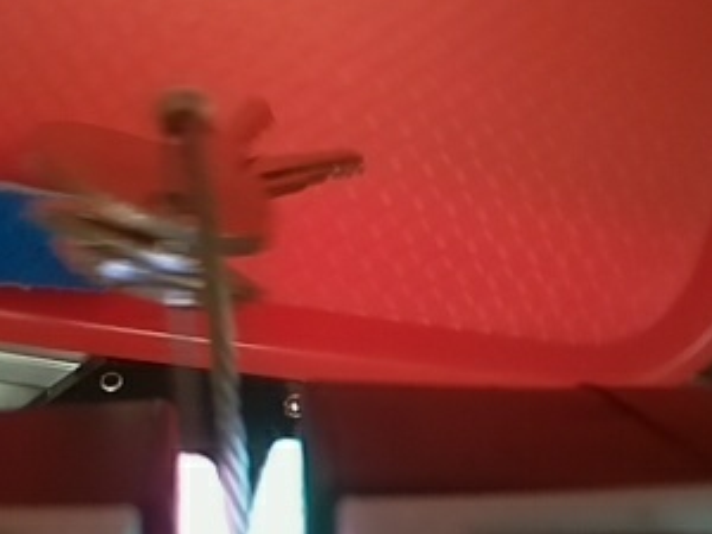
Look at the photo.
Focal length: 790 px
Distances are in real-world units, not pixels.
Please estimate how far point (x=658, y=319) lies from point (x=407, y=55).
Close to 13.9 centimeters.
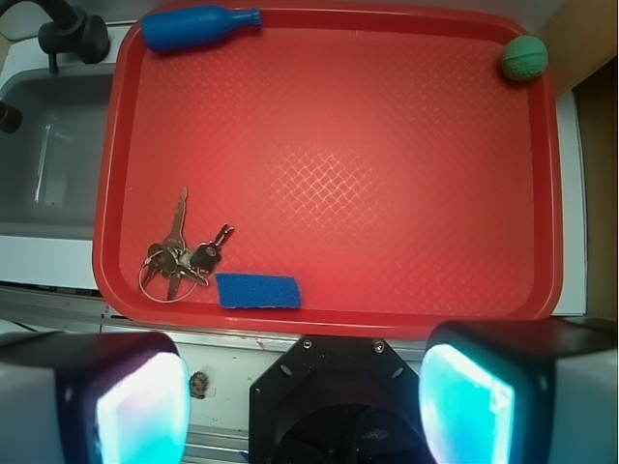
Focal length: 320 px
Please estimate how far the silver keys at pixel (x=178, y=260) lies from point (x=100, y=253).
Close to 7.5 centimeters.
